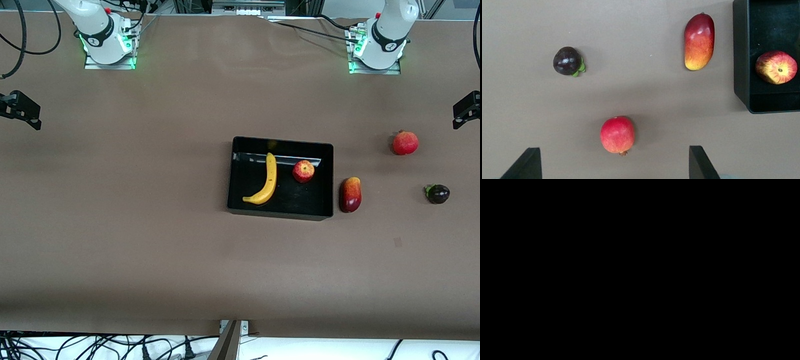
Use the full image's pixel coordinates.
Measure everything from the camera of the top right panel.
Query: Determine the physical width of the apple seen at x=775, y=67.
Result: 2.8 inches
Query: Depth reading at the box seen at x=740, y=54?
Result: 20.3 inches
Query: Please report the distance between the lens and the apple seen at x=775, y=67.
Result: 19.9 inches
